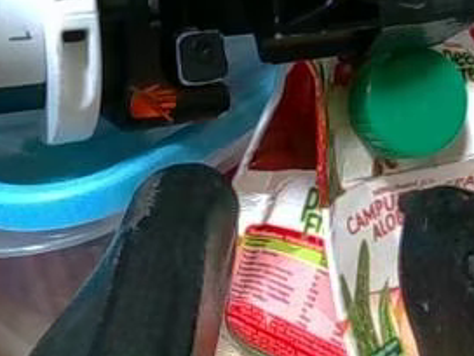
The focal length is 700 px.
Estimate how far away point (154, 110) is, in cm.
16.2
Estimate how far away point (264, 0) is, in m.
0.152
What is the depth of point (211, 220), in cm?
8.8
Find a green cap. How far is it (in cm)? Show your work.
Location: (408, 100)
Edge pixels: (407, 49), (407, 157)
Size in pixels = 157 - 49 = 108 px
Real size ≈ 2.7 cm
Distance from the camera = focal length × real size / size in pixels = 700 × 2.7 / 108 = 17.5 cm
